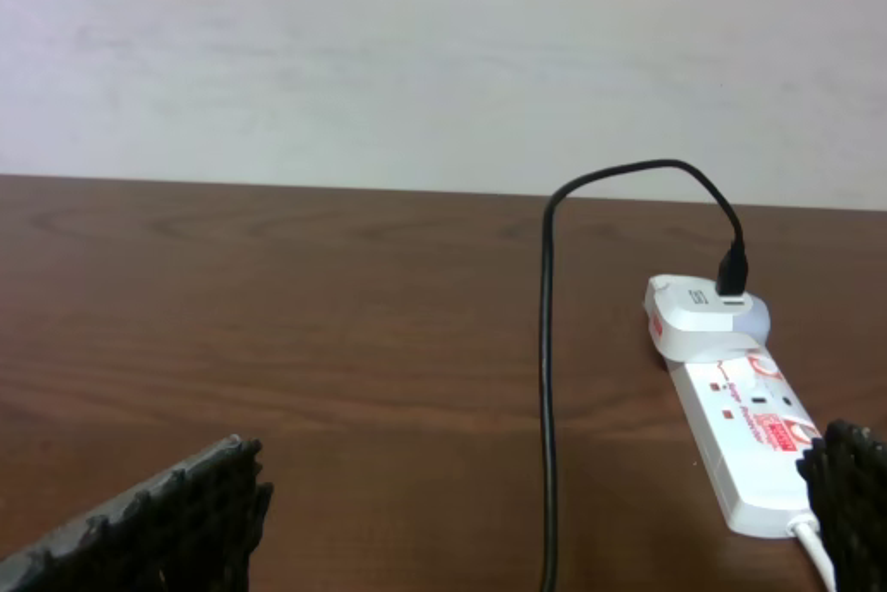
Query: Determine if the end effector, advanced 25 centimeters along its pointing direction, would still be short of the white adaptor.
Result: no
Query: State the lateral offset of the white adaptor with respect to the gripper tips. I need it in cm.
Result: right 12 centimeters
